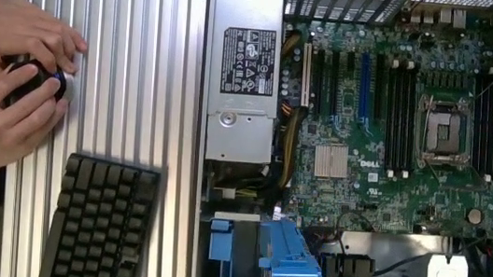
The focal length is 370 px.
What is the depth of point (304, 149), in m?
0.499
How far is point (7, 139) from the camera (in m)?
0.454
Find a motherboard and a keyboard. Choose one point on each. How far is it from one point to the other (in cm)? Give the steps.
Motherboard: at (401, 145), depth ≈ 50.3 cm
Keyboard: at (101, 224), depth ≈ 47.0 cm
Offset across the image ≈ 41.1 cm
Depth offset = 50.3 − 47.0 = 3.3 cm
Straight-line distance = √(offset across the image² + depth offset²) = √(41.1² + 3.3²) = 41.2 cm
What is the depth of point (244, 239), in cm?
49.0
